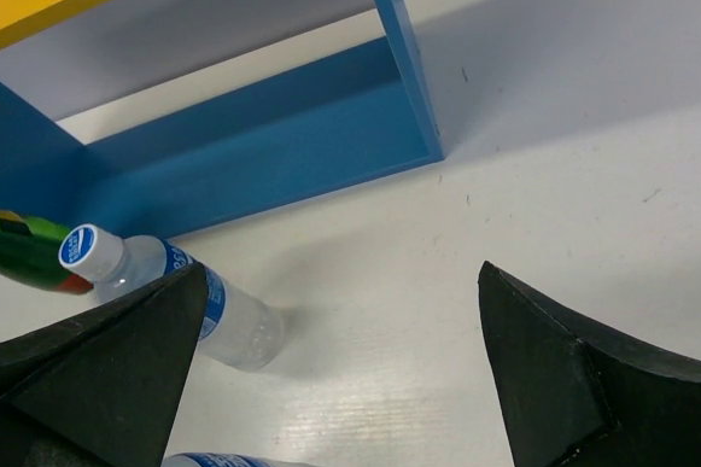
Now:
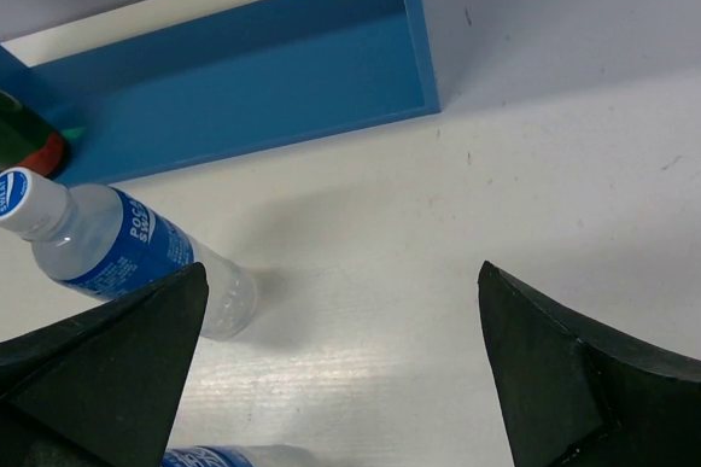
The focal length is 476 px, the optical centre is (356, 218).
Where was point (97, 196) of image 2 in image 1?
[146, 245]
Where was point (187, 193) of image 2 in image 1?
[221, 242]
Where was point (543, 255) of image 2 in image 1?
[537, 284]
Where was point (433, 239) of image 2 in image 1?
[438, 274]
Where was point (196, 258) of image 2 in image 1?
[226, 295]
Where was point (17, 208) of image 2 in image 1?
[86, 256]
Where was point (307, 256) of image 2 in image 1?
[326, 293]
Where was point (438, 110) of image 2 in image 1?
[442, 158]
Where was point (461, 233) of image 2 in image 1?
[462, 267]
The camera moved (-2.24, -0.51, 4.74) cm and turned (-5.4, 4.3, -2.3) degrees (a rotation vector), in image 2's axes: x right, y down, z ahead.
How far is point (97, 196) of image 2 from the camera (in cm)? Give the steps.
Match in image 1: (146, 245)
Lens distortion: small
Without the rotation = (146, 245) rotated by (5.4, -4.3, 2.3) degrees = (102, 191)
Parallax in x = 102 - 97 = 5 px, too small to triangulate
Depth by eye ~ 25.4 cm
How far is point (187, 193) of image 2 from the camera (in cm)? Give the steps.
Match in image 1: (221, 242)
Lens distortion: small
Without the rotation = (221, 242) rotated by (5.4, -4.3, 2.3) degrees = (181, 191)
Parallax in x = 181 - 187 = -6 px, too small to triangulate
Depth by eye ~ 46.0 cm
